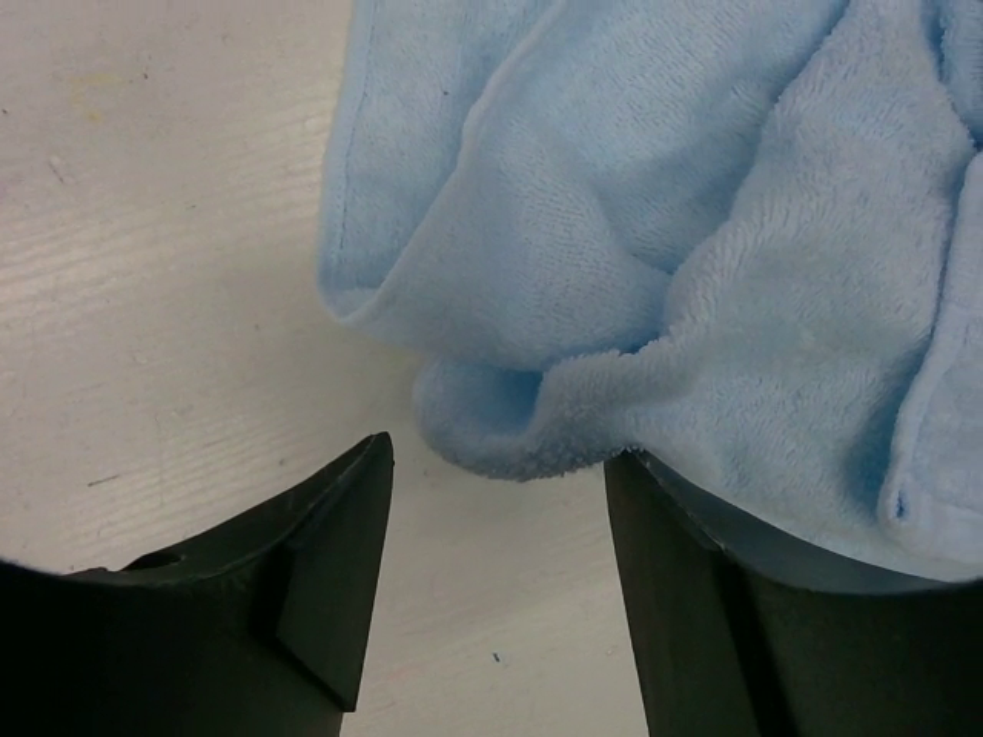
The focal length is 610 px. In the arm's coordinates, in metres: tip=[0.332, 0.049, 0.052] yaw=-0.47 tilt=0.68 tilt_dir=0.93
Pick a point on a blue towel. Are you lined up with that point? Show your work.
Blue towel: pixel (678, 229)
Spot straight below the gripper: (498, 450)
Offset right in the picture: about 0.061 m
Offset up in the picture: about 0.055 m
Picture right, in the arm's axes = (cos(yaw), sin(yaw)) = (cos(-0.47), sin(-0.47)) = (0.892, -0.453)
Picture up, in the arm's axes = (-sin(yaw), cos(yaw)) = (0.453, 0.892)
Move = offset right * picture right + offset up * picture up = 0.061 * (0.892, -0.453) + 0.055 * (0.453, 0.892) = (0.079, 0.021) m
Target = tip + move = (0.332, 0.049) + (0.079, 0.021) = (0.411, 0.070) m
Distance to move = sqrt(0.079^2 + 0.021^2) = 0.082 m
Lined up (within 0.02 m)? 0.082 >= 0.02, so no
